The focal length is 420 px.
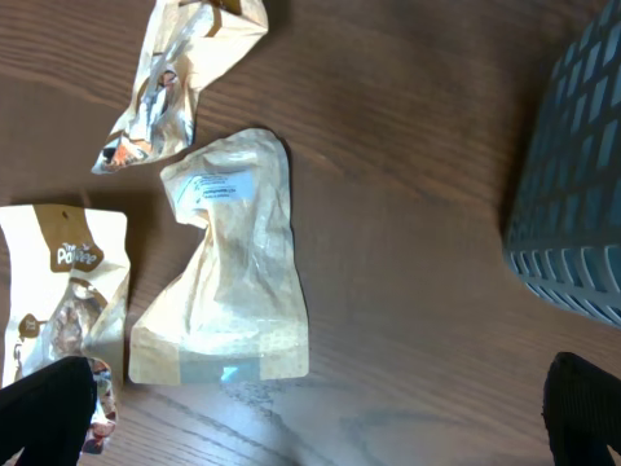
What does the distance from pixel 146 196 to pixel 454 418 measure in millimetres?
349

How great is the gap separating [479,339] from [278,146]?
0.251 meters

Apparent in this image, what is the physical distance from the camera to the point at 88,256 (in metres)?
0.366

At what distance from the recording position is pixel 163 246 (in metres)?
0.392

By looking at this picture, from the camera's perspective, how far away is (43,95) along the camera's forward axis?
0.405 m

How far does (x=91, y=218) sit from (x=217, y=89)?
168 millimetres

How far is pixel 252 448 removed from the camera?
14.84 inches

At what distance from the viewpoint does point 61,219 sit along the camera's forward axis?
36.6cm

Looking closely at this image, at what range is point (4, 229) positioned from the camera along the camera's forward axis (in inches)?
15.02

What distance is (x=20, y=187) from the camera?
398 millimetres

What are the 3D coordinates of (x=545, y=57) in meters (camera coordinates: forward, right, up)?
(0.401, 0.221, 0.165)

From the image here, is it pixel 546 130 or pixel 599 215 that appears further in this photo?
pixel 546 130

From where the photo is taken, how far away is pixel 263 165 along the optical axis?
14.32 inches

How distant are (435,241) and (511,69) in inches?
7.04

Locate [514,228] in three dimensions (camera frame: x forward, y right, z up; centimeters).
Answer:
(35.9, 17.1, 0.4)

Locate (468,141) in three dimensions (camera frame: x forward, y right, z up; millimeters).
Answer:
(396, 147, 85)

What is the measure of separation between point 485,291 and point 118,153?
1.167ft

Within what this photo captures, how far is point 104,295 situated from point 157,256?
2.37 inches

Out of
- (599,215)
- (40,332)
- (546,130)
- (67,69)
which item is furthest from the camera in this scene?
(67,69)

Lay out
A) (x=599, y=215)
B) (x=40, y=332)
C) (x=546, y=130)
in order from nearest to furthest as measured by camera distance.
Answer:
(x=599, y=215) → (x=546, y=130) → (x=40, y=332)

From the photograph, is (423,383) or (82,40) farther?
(82,40)

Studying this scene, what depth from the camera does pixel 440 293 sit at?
0.385 meters

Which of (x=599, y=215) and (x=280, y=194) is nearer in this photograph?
(x=599, y=215)
